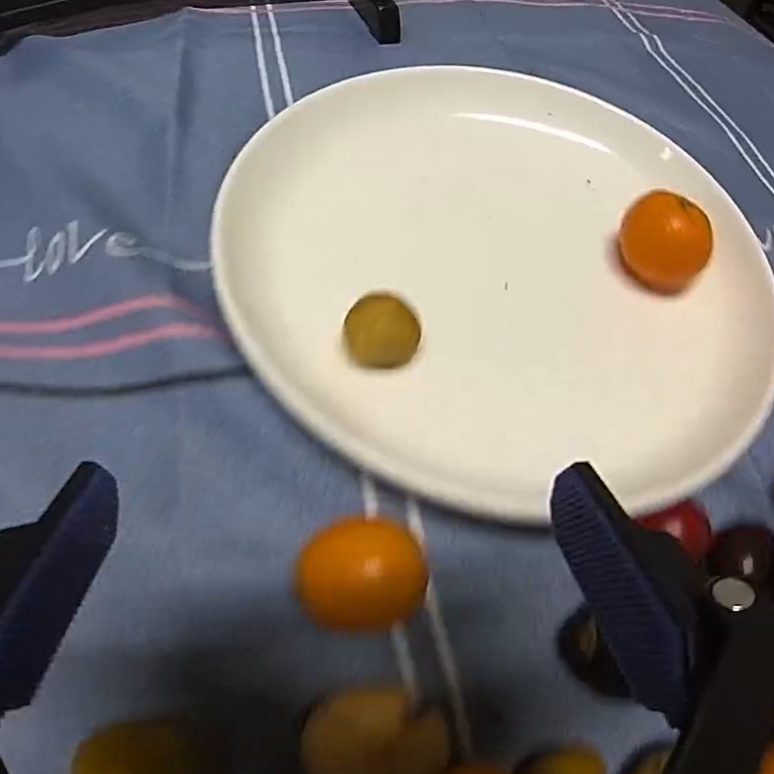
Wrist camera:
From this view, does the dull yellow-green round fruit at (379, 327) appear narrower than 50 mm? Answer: yep
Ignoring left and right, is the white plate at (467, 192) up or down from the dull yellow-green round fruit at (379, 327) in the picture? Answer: up
